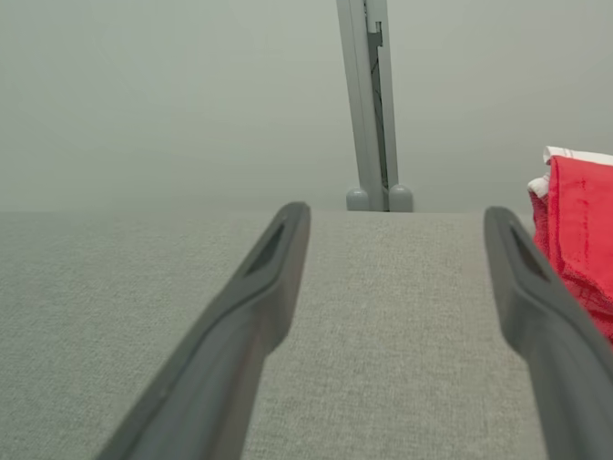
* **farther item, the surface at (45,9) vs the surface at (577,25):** surface at (45,9)
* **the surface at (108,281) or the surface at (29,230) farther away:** surface at (29,230)
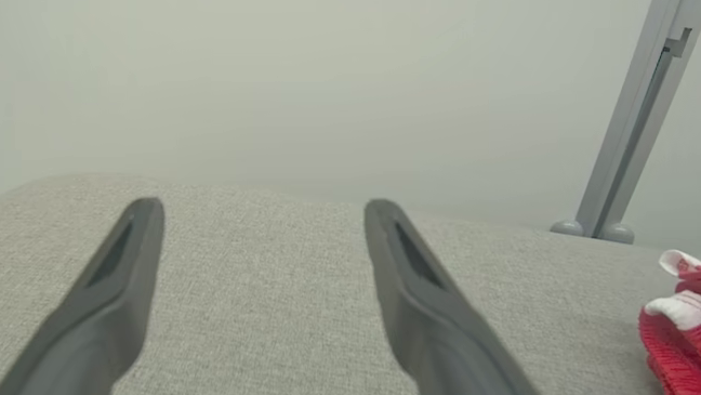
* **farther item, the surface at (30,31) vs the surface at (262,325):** surface at (30,31)
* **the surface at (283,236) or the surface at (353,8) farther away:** surface at (353,8)
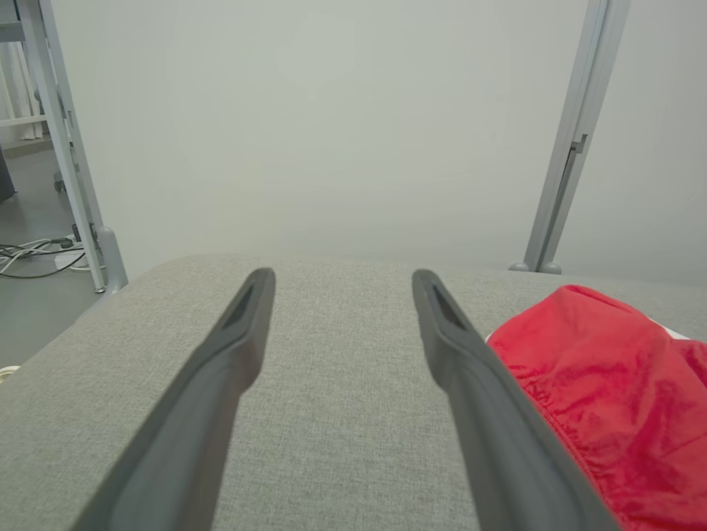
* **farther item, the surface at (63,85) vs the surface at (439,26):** surface at (63,85)
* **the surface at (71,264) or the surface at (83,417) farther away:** surface at (71,264)
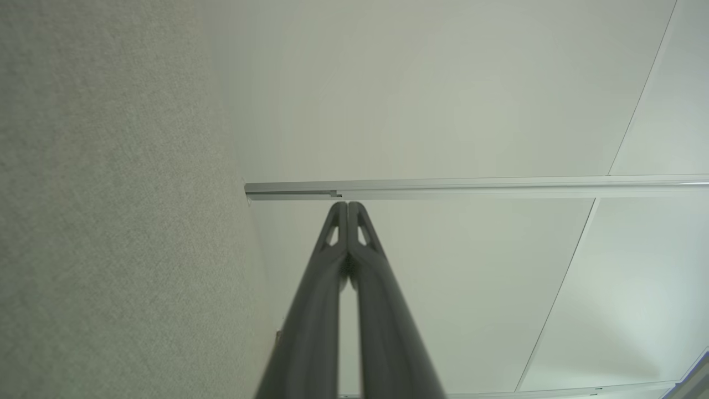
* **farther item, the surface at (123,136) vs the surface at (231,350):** surface at (231,350)
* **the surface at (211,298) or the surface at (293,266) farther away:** surface at (293,266)
